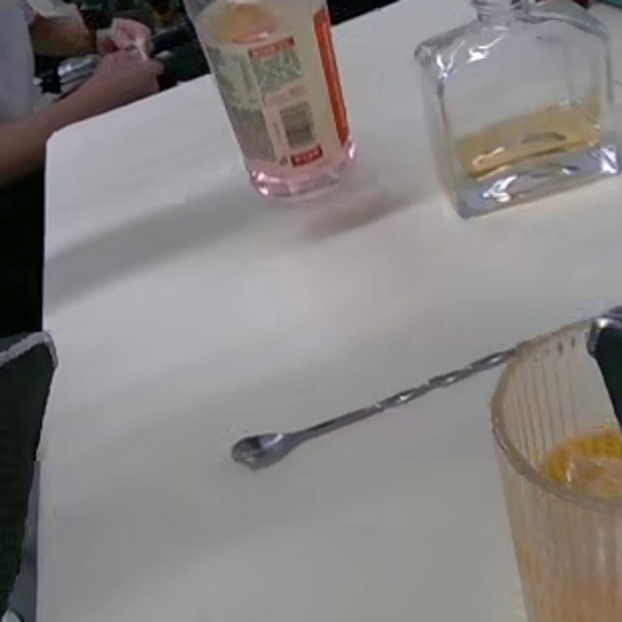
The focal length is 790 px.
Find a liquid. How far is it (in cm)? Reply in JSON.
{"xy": [264, 33], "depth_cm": 41.2}
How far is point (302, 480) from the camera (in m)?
0.322
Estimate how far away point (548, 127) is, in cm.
40.4
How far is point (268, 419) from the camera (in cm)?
35.4
